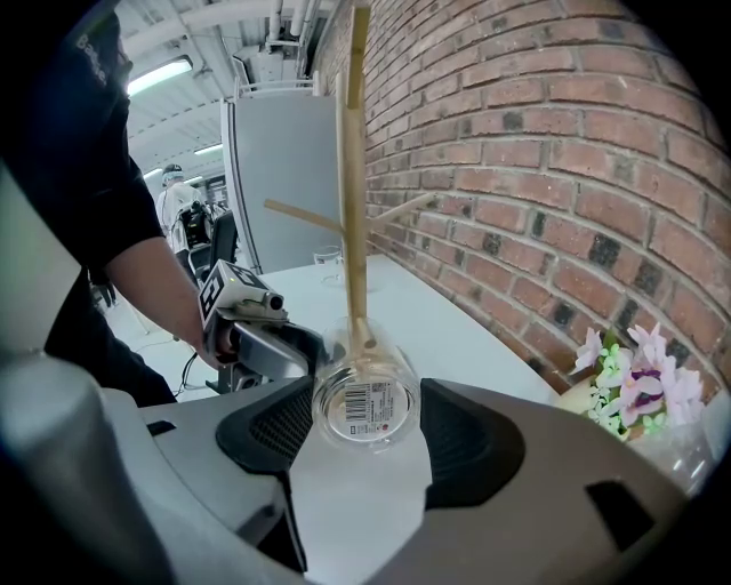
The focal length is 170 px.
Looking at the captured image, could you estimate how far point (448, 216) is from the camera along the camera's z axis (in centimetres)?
37.3

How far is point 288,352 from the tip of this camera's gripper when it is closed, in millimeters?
62

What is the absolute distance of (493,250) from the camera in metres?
0.290

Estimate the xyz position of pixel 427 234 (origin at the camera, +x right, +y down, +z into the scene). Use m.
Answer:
(0.169, -0.169, 0.456)

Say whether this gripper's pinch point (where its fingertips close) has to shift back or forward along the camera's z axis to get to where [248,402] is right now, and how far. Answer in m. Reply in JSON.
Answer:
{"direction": "back", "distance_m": 0.054}

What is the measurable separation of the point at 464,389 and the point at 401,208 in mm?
138

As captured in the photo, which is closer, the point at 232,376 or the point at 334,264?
the point at 232,376

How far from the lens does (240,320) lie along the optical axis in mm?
154

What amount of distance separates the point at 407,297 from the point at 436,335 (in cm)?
14.1

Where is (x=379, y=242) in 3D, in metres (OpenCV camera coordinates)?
(0.054, -0.229, 0.736)

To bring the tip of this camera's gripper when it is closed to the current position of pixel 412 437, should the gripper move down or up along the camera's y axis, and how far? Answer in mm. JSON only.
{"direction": "down", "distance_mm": 123}

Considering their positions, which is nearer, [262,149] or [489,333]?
[489,333]

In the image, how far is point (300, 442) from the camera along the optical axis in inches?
2.82

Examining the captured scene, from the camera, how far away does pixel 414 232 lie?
51.1 centimetres

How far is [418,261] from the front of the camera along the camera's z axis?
52.7cm

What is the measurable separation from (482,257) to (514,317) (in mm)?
136

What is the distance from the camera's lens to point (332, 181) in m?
0.776

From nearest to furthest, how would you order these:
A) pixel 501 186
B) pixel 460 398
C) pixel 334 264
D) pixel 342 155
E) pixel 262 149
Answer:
pixel 460 398, pixel 342 155, pixel 501 186, pixel 334 264, pixel 262 149

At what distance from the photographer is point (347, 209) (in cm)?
12.4

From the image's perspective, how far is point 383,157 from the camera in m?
0.534

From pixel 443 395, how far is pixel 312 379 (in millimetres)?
69

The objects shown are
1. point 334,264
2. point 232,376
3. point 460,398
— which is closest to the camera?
point 460,398

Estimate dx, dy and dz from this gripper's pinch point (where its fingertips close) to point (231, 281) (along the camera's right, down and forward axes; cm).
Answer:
(-13.9, -6.8, 5.1)

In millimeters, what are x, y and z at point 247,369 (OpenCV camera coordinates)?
(-137, 85, 165)

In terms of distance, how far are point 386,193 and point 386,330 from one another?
0.512 meters

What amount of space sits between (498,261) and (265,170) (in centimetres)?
93.6
